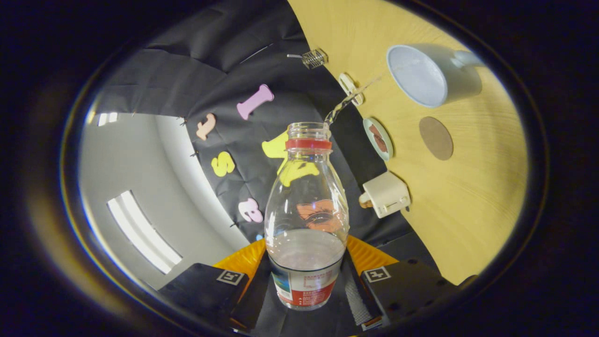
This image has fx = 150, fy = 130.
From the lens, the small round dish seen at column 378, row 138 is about fifty-one centimetres away.
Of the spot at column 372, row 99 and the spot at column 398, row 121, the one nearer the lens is the spot at column 398, row 121.
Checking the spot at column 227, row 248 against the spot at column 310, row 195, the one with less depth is the spot at column 310, row 195.
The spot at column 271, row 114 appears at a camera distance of eighty-six centimetres.
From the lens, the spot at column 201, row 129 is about one hundred eleven centimetres away.
